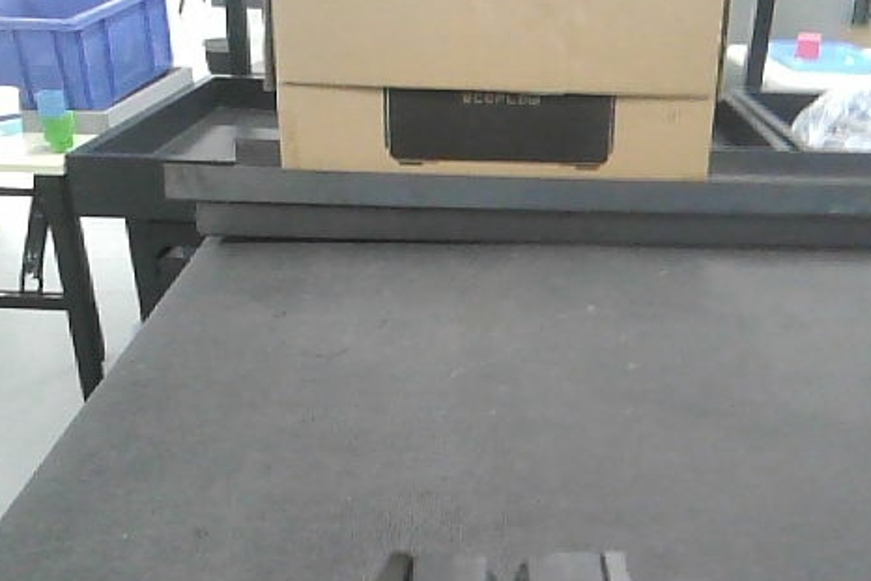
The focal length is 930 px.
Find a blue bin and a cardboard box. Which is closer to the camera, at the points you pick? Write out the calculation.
Blue bin: at (34, 32), depth ≈ 149.4 cm
Cardboard box: at (455, 64), depth ≈ 96.4 cm
Depths: 96.4 < 149.4
Closer to the camera: cardboard box
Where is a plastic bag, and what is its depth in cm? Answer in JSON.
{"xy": [843, 120], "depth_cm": 172.6}
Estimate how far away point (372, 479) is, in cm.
62.2
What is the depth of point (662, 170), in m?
1.015
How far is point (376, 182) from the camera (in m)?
0.986
